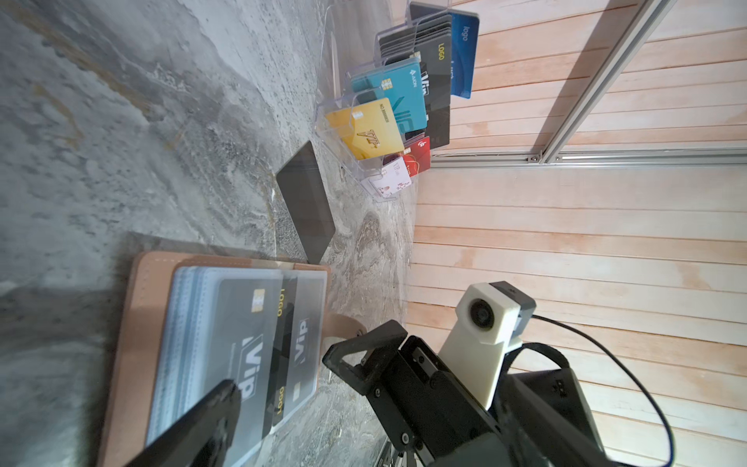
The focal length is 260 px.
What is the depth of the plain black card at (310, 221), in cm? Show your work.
Physical span ~ 8.5 cm
Edge pixels: (293, 157), (321, 258)
Span in the image = sqrt((321 - 293)**2 + (258 - 157)**2) = 105 px
Distance = focal length * physical span / span in the image = 260 * 8.5 / 105 = 21.0 cm
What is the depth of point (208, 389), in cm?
11.5
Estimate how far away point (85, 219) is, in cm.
8.2
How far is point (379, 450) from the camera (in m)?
0.52
